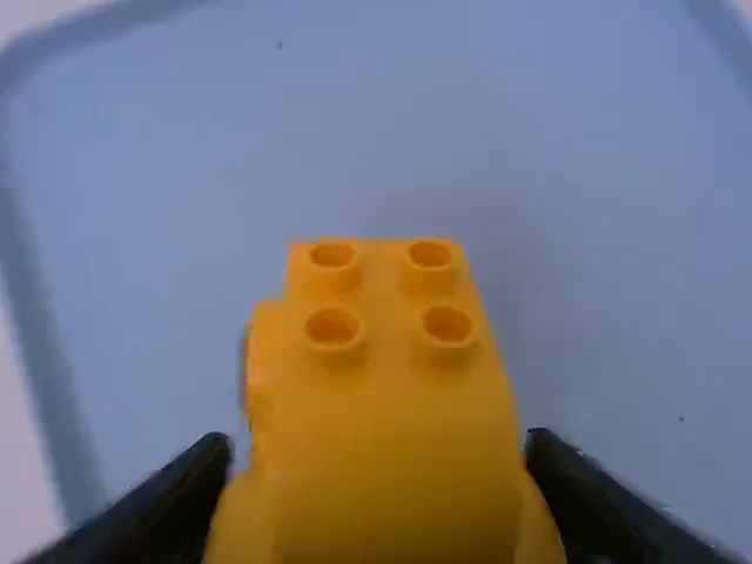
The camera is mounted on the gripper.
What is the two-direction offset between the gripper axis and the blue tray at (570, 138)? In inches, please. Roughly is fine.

The gripper should go 3 inches right and 2 inches up.

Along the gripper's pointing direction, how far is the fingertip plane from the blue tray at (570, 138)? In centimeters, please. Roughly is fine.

Around 11 centimeters forward.

